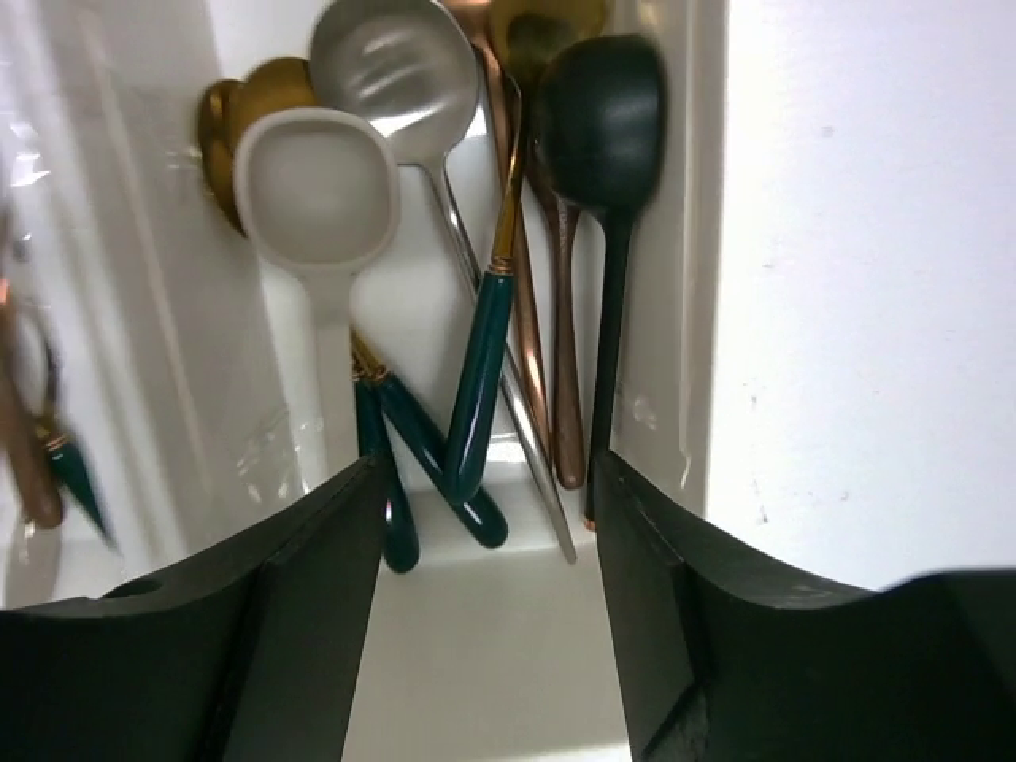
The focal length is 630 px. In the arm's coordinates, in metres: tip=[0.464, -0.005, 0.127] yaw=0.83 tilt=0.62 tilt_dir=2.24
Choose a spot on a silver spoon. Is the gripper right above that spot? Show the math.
Silver spoon: pixel (392, 62)
Where the gripper would land: (473, 394)
Offset right in the image ≈ -0.020 m
Offset up in the image ≈ 0.098 m
Image right, in the arm's axes = (cos(yaw), sin(yaw)) = (cos(0.83), sin(0.83)) = (0.675, 0.738)
Image up, in the arm's axes = (-sin(yaw), cos(yaw)) = (-0.738, 0.675)
Move = offset right × image right + offset up × image up = -0.020 × (0.675, 0.738) + 0.098 × (-0.738, 0.675) = (-0.086, 0.051) m
Goal = tip + move = (0.464, -0.005) + (-0.086, 0.051) = (0.378, 0.046) m
Length of the move = √((-0.086)² + 0.051²) = 0.100 m
Lined up (within 0.02 m)? 0.100 ≥ 0.02, so no
